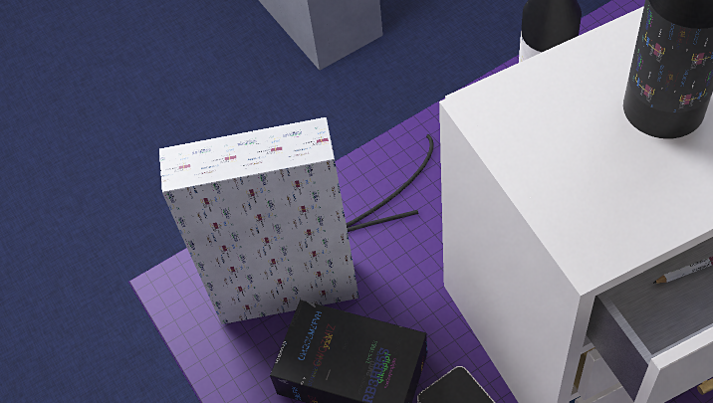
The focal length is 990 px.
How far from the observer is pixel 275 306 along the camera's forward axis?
4.213ft

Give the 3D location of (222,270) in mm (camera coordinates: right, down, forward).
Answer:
(-161, 83, 1186)

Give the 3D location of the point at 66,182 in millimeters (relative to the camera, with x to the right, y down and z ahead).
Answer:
(-742, -48, 2510)

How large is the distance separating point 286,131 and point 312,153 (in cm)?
4.3

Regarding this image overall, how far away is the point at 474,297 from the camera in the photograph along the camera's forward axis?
118.3 centimetres

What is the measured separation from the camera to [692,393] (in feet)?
3.921

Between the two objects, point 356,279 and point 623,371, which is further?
point 356,279

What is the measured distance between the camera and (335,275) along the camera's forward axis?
4.074 feet

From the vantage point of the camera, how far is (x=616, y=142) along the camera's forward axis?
938 millimetres

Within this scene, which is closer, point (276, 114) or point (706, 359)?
point (706, 359)

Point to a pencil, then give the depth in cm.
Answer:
[699,265], 98.4 cm

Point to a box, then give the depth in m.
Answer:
[351, 364], 1.187 m

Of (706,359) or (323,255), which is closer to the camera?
(706,359)

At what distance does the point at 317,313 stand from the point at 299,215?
0.168 metres

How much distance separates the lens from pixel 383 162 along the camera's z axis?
142.0 cm

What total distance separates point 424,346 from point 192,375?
301 mm

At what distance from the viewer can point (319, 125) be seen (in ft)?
3.501

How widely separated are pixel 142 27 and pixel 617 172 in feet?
6.906

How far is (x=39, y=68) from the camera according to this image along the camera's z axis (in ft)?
8.979
